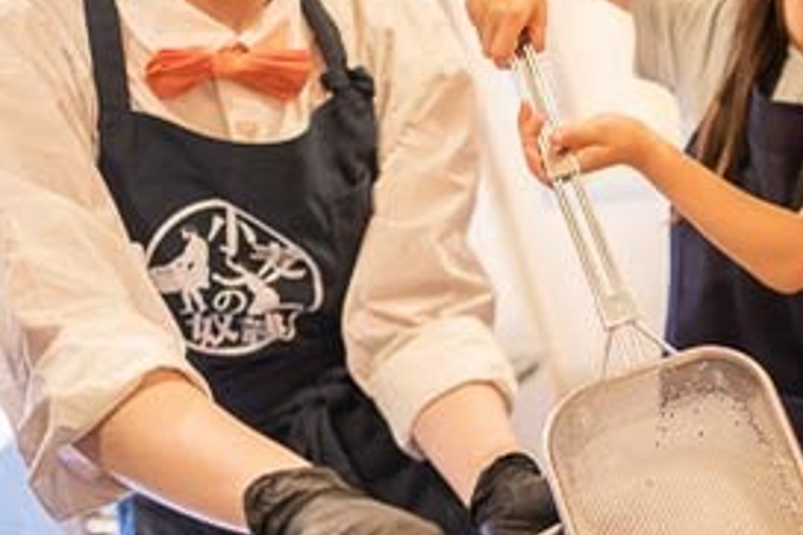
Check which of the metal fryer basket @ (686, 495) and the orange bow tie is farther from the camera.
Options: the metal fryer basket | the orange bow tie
the orange bow tie
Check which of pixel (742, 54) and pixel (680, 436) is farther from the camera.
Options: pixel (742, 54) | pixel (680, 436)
pixel (742, 54)
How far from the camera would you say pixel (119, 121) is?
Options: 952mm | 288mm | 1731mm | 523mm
952mm
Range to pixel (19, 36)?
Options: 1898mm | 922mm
922mm
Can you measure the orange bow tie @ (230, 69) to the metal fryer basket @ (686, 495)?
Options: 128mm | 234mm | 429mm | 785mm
429mm
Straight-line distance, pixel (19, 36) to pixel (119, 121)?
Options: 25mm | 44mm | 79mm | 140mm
79mm
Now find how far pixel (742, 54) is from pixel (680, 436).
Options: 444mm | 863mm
444mm
